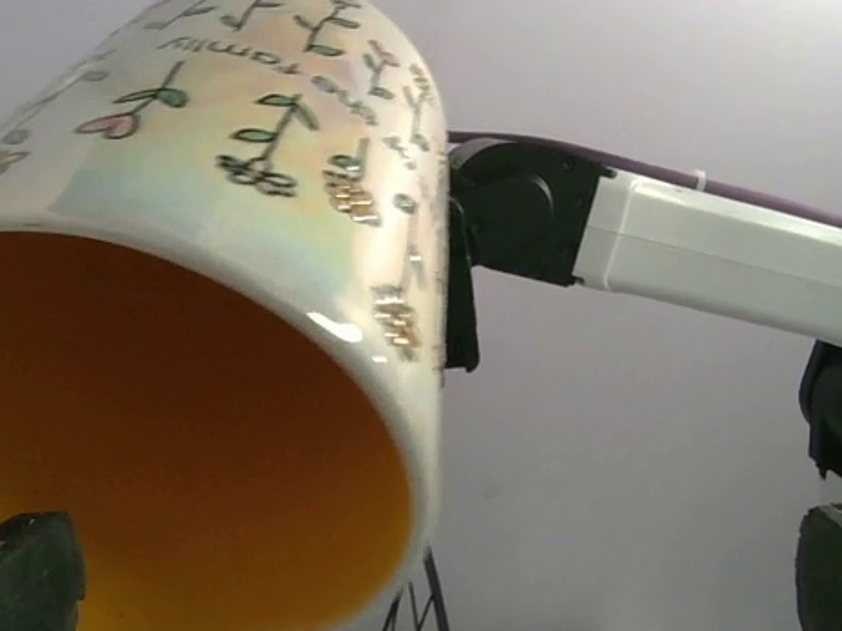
**Question:** Side of the mug with respect to the end effector: left or right?
**Answer:** Left.

**Question:** How much farther forward along the approach axis is the mug than the fingertips?
**Answer:** 60 mm.

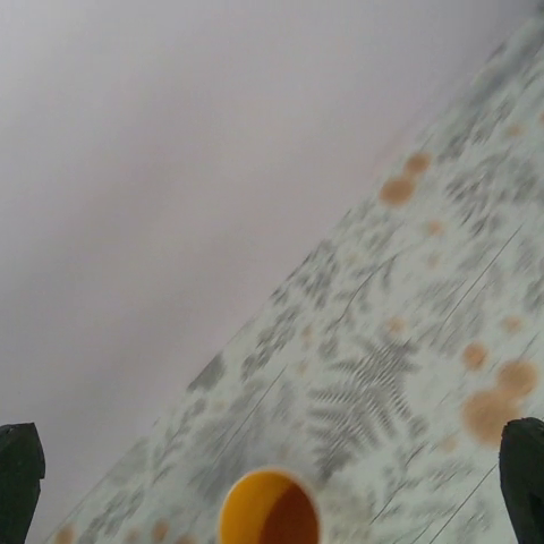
**Question:** Side of the mug with respect to the end effector: left or right?
**Answer:** Right.

**Question:** How much farther forward along the approach axis is the mug than the fingertips?
**Answer:** 212 mm.

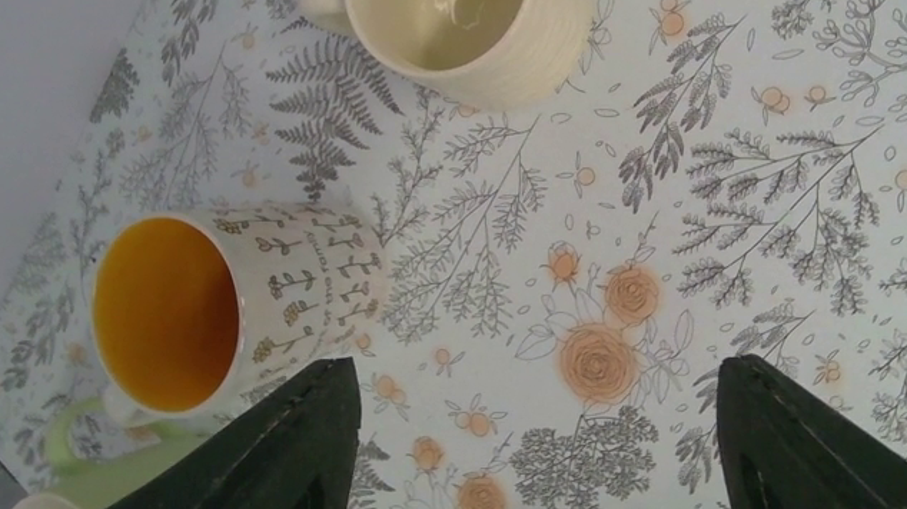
**Question:** Side of the patterned cup near column 241, row 292 with respect to the end effector: left or right?
**Answer:** Left.

**Question:** How much farther forward along the approach axis is the handle near column 321, row 2 than the fingertips?
**Answer:** 224 mm.

